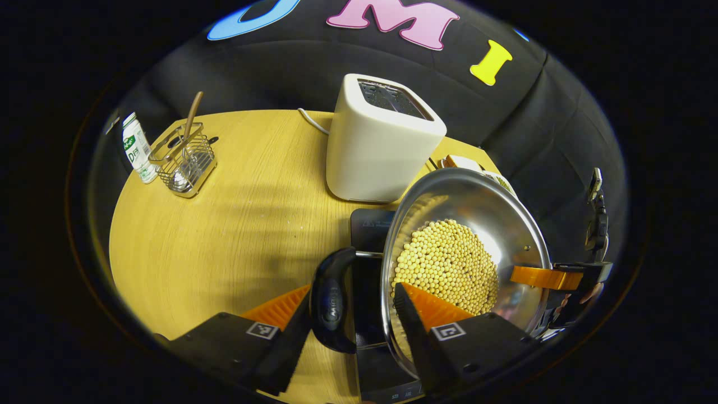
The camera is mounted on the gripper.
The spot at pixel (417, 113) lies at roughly 19.4 cm from the camera.
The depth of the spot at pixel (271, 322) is 7.2 cm.
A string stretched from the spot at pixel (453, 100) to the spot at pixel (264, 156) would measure 68.5 cm.
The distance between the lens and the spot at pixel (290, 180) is 28.4 cm.
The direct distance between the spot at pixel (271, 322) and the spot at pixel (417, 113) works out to 27.4 cm.
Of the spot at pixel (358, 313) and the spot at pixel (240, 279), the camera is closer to the spot at pixel (358, 313).
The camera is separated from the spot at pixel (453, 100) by 50.9 cm.
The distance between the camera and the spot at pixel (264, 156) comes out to 29.9 cm.
